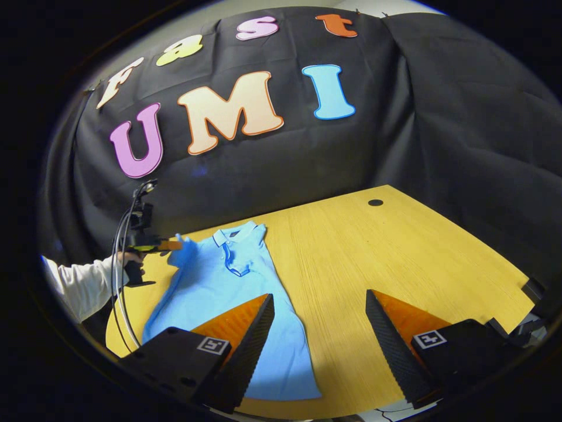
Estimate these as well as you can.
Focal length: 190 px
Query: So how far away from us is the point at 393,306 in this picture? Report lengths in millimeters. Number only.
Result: 94
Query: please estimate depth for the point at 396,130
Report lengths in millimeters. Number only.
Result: 608
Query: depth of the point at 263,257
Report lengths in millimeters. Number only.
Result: 453
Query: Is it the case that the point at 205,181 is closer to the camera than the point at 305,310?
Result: no
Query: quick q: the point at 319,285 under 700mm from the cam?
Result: yes
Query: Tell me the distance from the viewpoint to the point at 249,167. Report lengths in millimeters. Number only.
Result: 663
